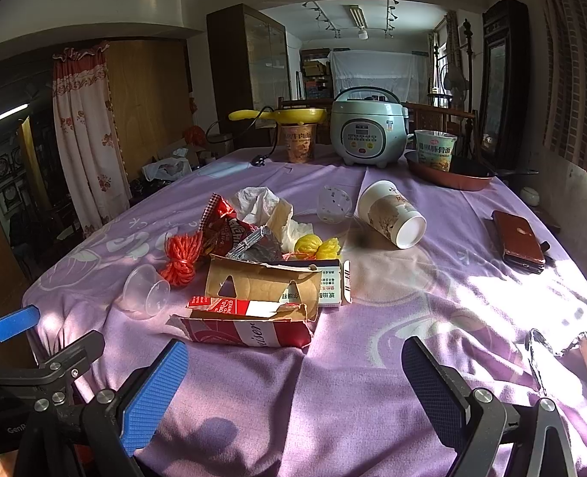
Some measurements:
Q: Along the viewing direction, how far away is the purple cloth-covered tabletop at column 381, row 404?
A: The depth is 14.5 centimeters.
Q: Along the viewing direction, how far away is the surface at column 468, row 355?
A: The depth is 17.7 centimeters.
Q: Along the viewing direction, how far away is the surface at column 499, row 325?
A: The depth is 19.2 centimeters.
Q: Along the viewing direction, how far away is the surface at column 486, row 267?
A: The depth is 27.5 centimeters.
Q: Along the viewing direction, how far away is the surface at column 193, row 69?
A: The depth is 222.3 centimeters.
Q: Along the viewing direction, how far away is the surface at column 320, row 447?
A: The depth is 12.4 centimeters.
